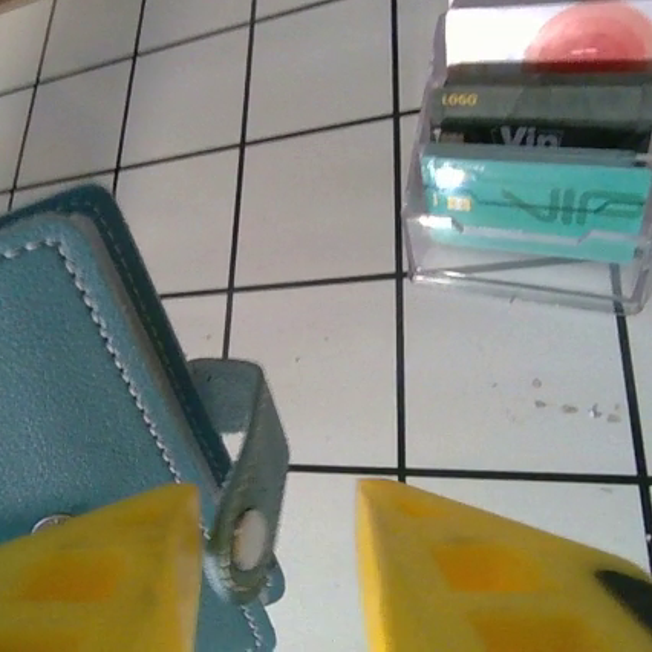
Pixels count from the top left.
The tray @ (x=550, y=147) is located 22 cm from the end effector's fingertips.
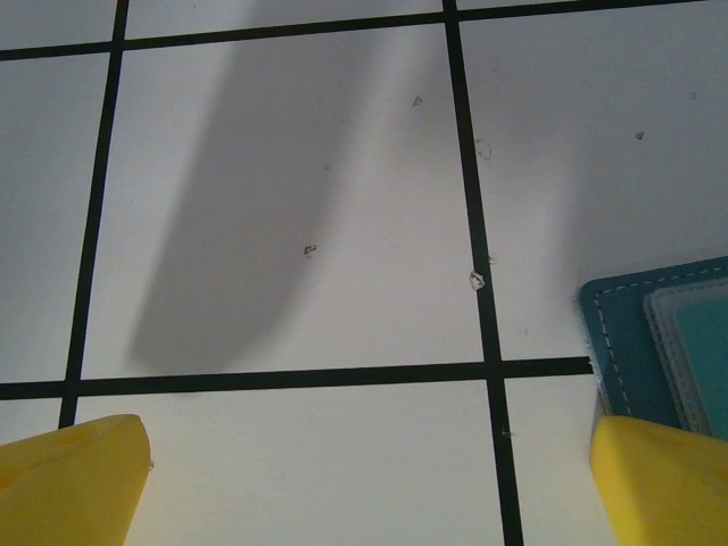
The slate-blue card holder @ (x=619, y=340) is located 6 cm from the end effector's fingertips.
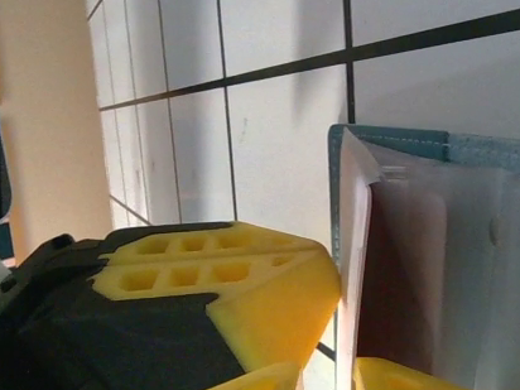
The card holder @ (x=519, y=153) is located 6 cm from the end effector's fingertips.
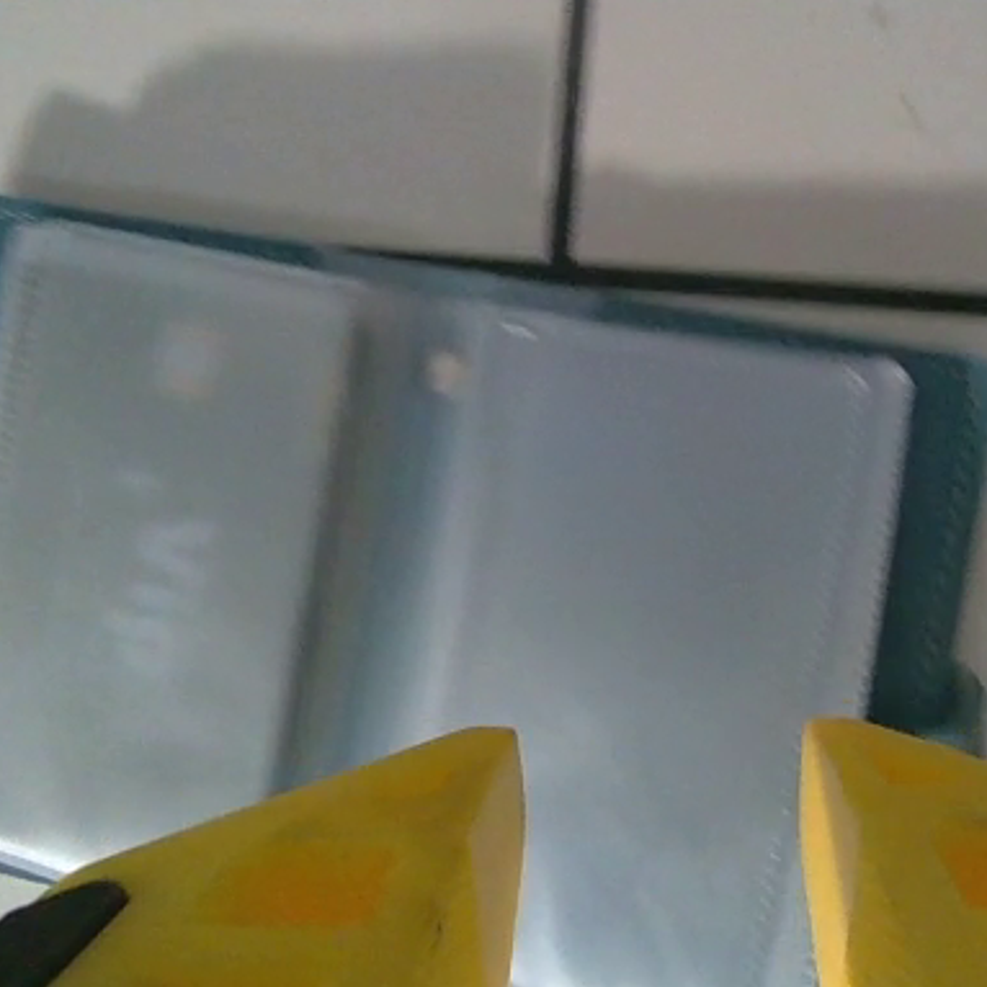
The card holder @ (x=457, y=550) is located 7 cm from the end effector's fingertips.
